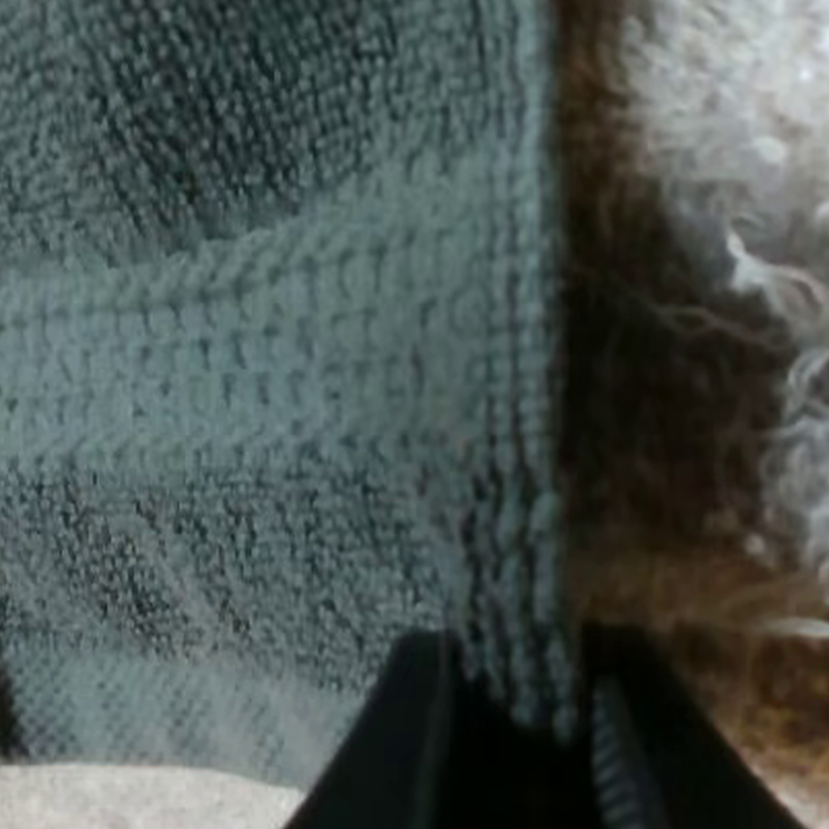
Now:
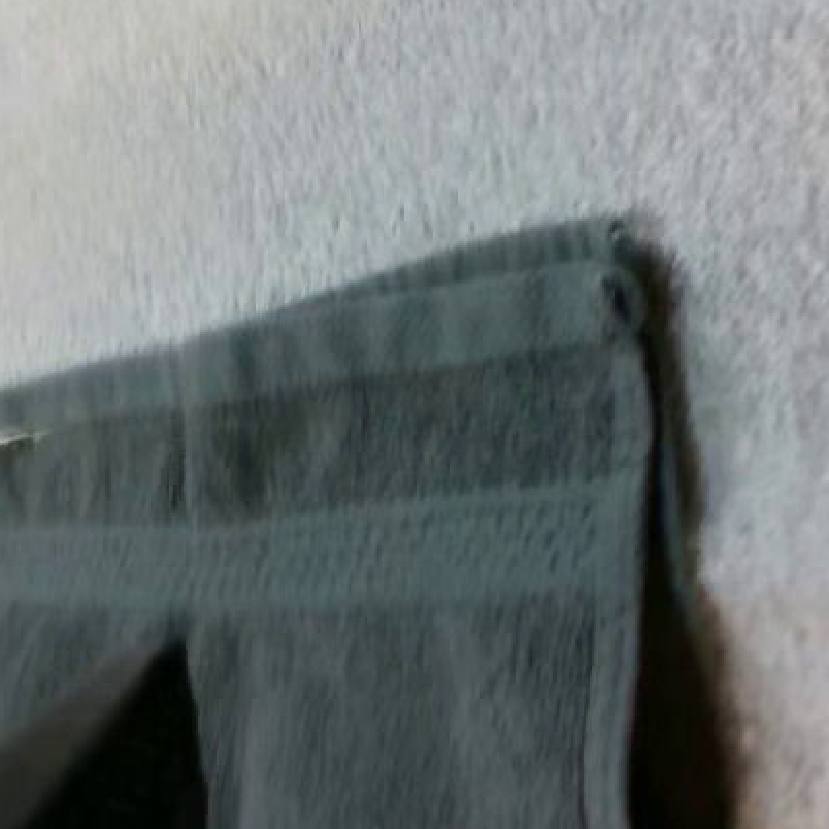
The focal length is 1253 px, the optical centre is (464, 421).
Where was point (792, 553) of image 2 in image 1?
out of view
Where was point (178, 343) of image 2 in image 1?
out of view
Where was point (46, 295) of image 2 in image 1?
out of view
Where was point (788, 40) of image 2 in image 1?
out of view
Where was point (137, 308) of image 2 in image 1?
out of view
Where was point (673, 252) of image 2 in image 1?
out of view
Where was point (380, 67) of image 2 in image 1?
out of view
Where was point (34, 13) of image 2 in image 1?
out of view
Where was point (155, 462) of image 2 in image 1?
out of view
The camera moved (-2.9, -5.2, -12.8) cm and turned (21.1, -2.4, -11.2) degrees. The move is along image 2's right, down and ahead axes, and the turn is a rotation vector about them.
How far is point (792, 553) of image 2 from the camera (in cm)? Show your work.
Same point in image 1: out of view, so can't triangulate
Depth: about 22.7 cm
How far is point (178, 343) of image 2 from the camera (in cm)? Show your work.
Same point in image 1: out of view, so can't triangulate
Depth: about 34.4 cm
